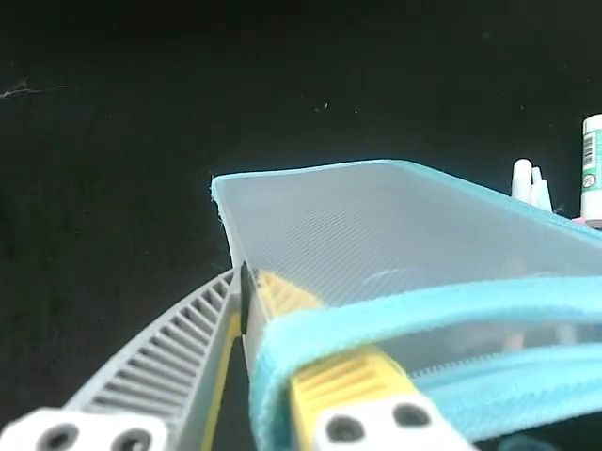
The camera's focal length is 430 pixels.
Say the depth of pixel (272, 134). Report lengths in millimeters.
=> 362 millimeters
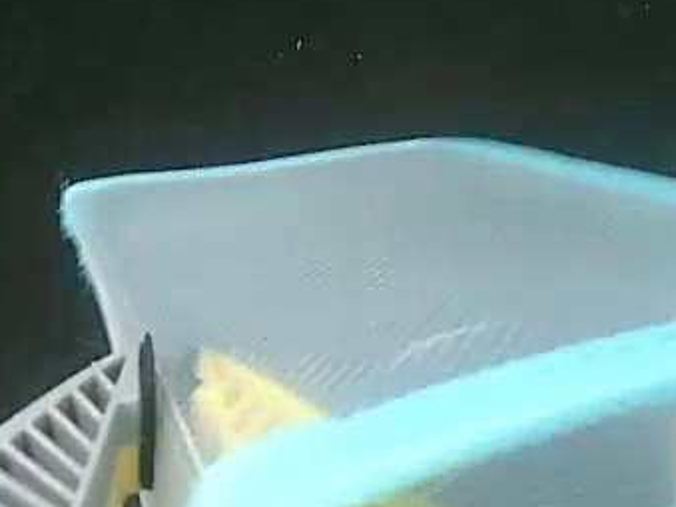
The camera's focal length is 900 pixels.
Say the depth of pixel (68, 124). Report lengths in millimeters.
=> 320 millimeters
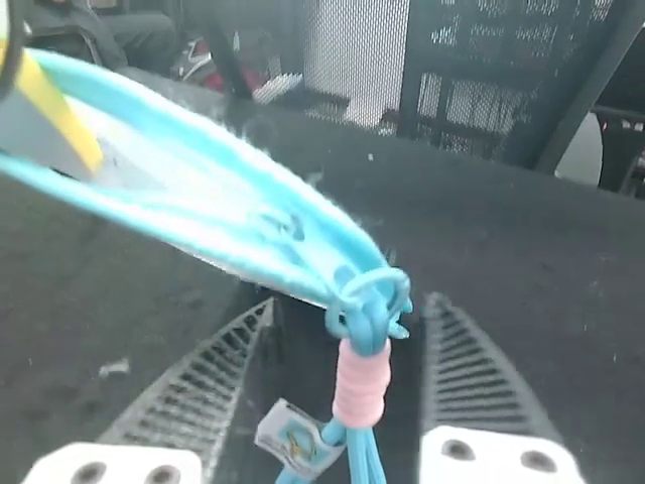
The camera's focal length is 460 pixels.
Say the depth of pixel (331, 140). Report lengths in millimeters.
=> 486 millimeters
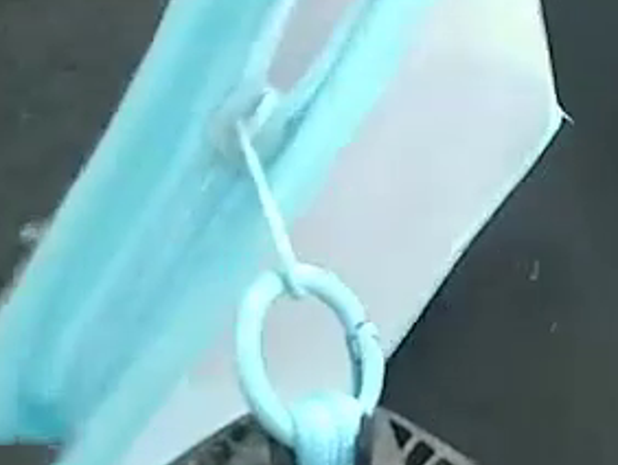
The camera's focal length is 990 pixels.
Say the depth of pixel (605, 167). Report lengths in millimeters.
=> 421 millimeters
